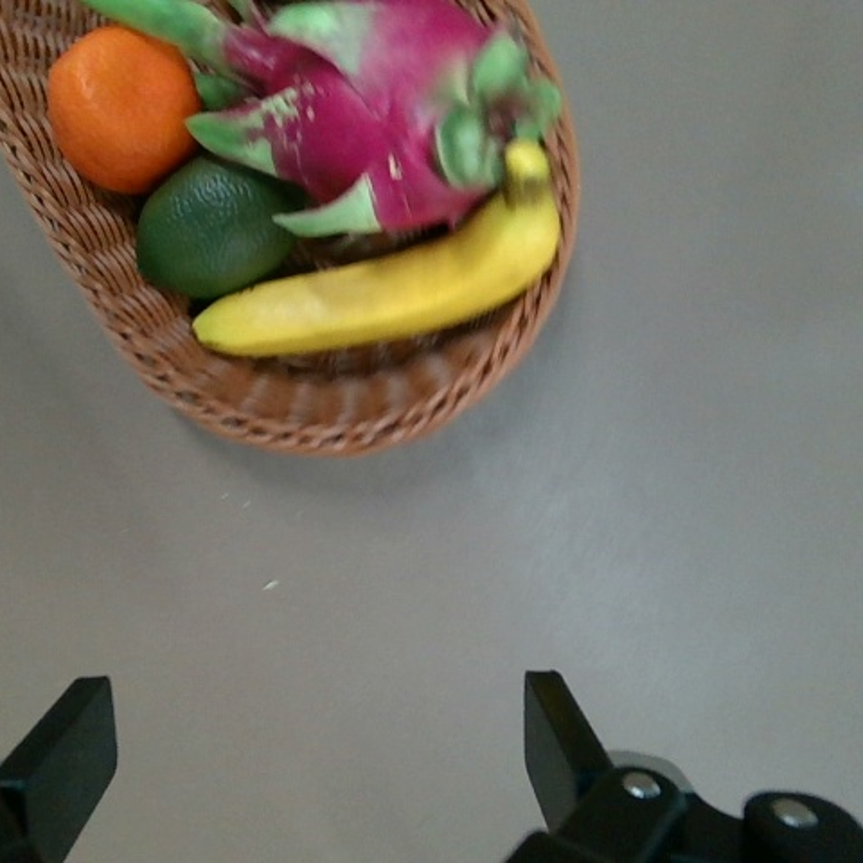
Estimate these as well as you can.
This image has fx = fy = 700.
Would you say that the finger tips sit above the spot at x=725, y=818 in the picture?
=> Yes.
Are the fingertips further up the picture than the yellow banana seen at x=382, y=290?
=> No.
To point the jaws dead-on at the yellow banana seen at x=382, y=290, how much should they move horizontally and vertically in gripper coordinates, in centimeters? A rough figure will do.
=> The alignment correction needed for the yellow banana seen at x=382, y=290 in the tool frame is 2 cm right and 11 cm up.
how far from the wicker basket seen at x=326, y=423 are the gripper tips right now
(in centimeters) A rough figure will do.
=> Around 19 cm to the wicker basket seen at x=326, y=423.
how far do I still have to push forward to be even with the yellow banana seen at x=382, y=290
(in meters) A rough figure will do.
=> The yellow banana seen at x=382, y=290: 0.18 m.
